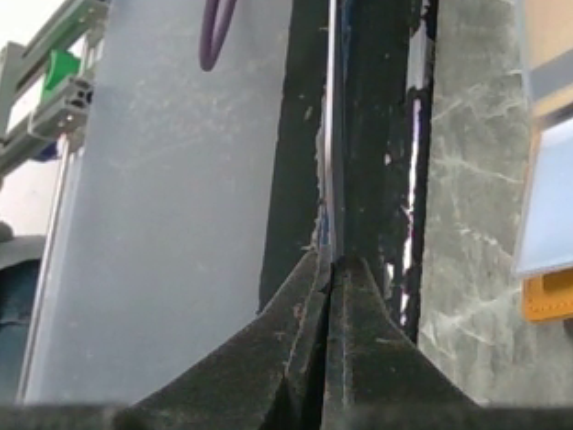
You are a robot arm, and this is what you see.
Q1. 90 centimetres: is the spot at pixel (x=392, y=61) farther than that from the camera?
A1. no

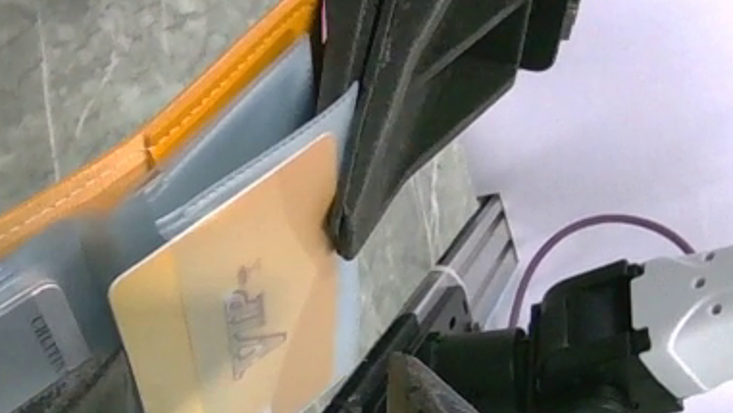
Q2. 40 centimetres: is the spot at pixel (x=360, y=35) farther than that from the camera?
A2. no

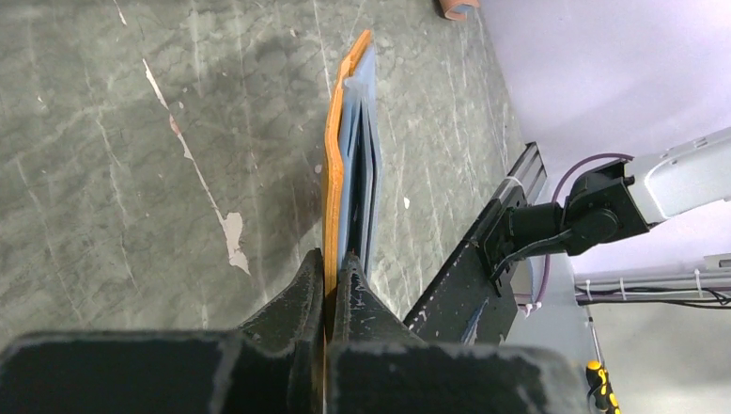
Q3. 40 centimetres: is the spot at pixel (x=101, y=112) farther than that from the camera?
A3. no

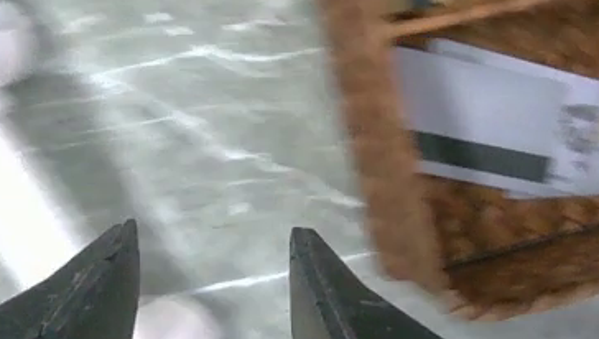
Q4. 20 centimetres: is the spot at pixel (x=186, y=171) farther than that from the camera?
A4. yes

